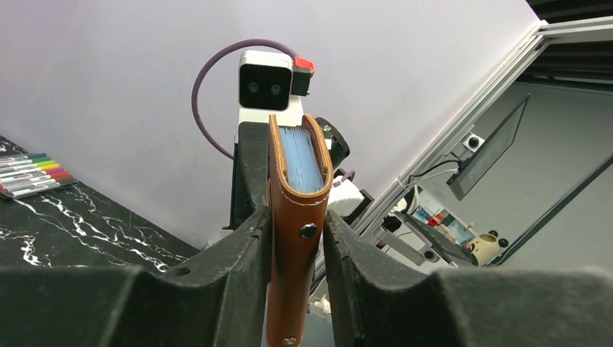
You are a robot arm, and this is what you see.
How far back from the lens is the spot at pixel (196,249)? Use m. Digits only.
0.798
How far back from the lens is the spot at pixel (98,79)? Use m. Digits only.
0.670
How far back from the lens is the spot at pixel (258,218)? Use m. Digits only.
0.127
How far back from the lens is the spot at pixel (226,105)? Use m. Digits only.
0.713
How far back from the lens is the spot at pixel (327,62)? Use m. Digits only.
0.698
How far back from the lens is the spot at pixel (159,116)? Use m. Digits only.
0.707
